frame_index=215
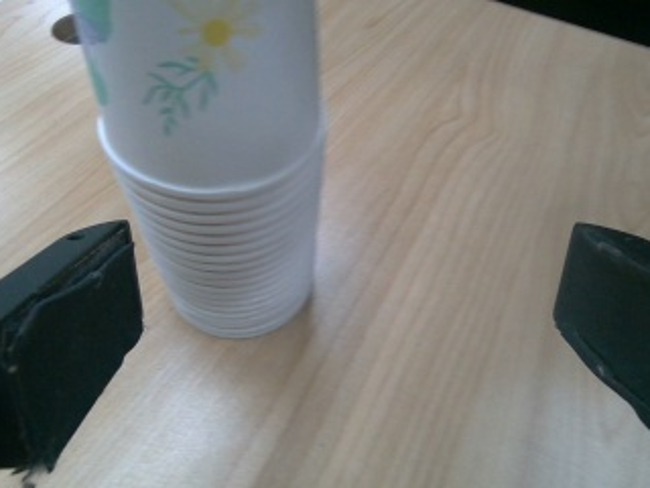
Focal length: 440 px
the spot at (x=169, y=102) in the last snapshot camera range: 0.104 m.
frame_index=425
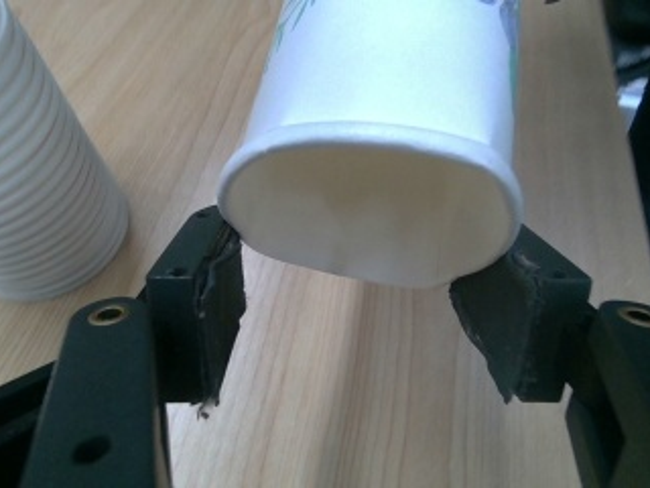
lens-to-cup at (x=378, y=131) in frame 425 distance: 0.063 m.
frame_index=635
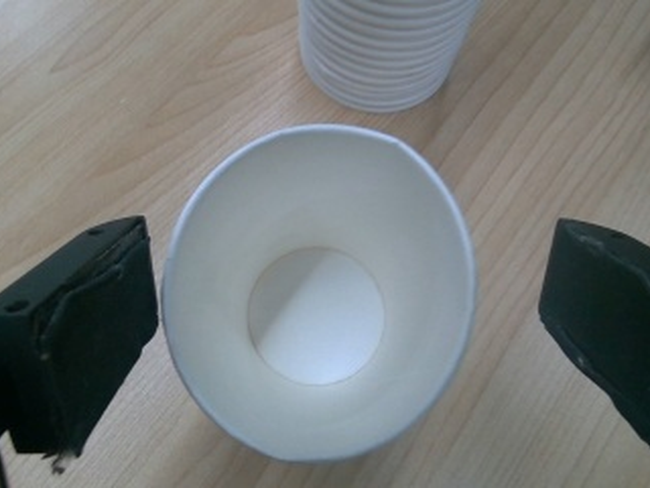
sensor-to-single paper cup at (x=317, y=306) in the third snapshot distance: 0.175 m.
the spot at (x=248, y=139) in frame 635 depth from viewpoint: 0.195 m.
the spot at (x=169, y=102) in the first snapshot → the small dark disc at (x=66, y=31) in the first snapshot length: 0.313 m.
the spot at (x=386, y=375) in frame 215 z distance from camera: 0.196 m.
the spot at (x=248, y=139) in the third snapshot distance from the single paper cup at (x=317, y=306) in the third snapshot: 0.080 m.
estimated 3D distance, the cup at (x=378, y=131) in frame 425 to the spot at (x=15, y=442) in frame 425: 0.070 m.
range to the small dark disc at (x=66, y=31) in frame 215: 0.337 m.
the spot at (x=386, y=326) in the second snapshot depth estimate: 0.185 m.
